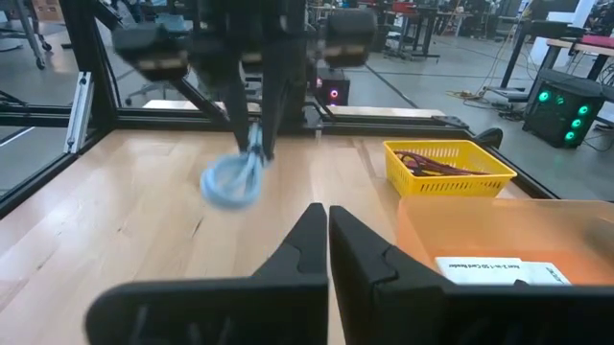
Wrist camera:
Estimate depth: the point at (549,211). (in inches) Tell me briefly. About 13.8 inches from the camera.
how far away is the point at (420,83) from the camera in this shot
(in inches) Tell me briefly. Depth: 164.1 inches.
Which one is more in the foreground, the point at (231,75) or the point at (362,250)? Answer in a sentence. The point at (362,250) sits closer.
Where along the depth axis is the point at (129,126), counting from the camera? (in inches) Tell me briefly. Roughly 23.6 inches.
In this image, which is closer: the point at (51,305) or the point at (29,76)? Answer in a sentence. That's the point at (51,305).
